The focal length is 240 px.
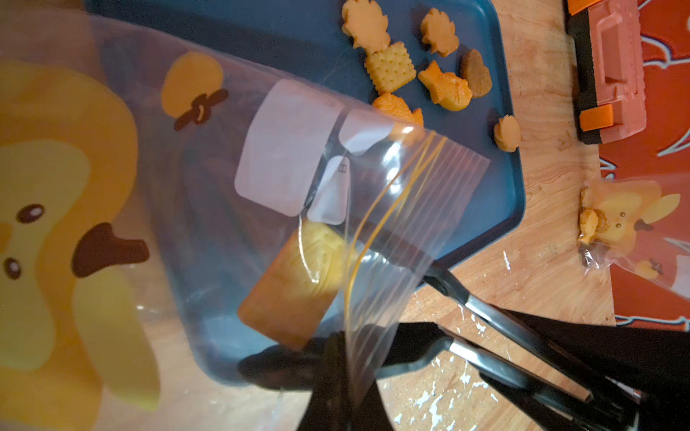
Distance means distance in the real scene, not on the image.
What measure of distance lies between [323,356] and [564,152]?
522 mm

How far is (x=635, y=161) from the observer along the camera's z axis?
0.517m

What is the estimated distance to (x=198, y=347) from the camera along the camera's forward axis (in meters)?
0.146

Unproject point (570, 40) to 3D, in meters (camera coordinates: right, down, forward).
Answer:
(0.404, -0.287, 0.441)

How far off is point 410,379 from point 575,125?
0.507m

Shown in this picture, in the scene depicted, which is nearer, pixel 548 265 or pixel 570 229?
pixel 548 265

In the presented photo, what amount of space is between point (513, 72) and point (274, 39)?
0.339m

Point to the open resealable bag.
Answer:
(208, 179)

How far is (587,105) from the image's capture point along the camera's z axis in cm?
42.2

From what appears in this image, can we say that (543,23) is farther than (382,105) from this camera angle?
Yes

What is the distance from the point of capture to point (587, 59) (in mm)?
415

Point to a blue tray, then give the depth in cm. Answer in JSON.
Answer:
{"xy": [484, 208], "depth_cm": 28.8}

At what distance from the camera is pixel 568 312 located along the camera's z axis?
0.408 metres

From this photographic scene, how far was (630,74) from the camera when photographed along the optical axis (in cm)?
42.6

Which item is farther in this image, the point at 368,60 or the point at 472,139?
the point at 472,139

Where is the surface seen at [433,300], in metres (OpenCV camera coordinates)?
(0.087, 0.089, 0.250)

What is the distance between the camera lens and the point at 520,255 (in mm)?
335

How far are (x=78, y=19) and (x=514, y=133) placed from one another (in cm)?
38.1

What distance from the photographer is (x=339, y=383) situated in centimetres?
7.1
